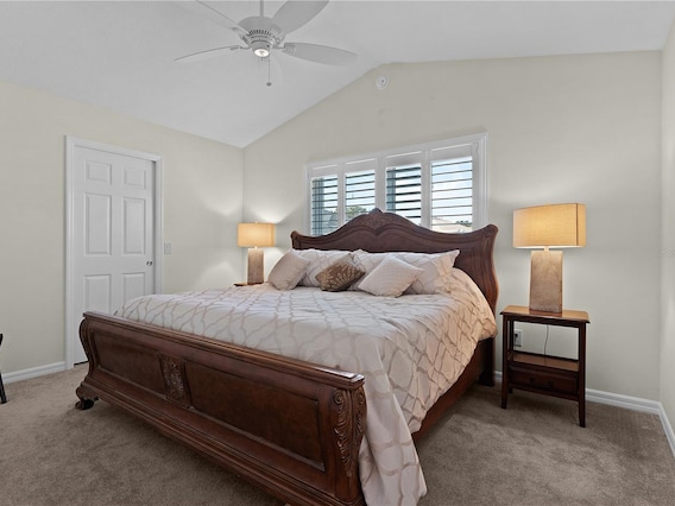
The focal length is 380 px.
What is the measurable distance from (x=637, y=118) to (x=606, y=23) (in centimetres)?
71

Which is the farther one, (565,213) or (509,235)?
(509,235)

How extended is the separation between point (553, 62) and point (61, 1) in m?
3.68

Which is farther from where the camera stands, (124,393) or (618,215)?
(618,215)

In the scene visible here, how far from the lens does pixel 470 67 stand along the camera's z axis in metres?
3.46

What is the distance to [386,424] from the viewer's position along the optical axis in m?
1.46

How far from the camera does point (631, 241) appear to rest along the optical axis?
2.79 meters

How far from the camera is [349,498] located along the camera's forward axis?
4.60ft

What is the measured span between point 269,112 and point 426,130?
74.6 inches

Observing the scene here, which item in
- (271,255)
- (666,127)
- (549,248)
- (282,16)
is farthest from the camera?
(271,255)

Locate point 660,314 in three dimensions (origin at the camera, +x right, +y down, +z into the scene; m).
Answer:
(2.24, 0.43, 2.71)

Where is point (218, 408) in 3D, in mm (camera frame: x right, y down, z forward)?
(-586, 758, 1831)

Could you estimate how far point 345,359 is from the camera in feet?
5.03

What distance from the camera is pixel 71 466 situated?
1911 millimetres

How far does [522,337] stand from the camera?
10.5 feet

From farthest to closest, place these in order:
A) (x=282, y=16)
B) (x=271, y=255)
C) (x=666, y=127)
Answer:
(x=271, y=255) > (x=666, y=127) > (x=282, y=16)

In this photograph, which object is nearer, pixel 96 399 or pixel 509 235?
pixel 96 399

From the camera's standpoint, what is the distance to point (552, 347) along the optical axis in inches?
122

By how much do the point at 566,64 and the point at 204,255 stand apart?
4.17 m

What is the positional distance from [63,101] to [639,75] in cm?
474

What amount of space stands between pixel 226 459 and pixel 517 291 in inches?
102

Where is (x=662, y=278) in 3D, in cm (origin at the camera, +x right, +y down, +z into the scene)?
(222, 17, 267)

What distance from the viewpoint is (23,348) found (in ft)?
10.5
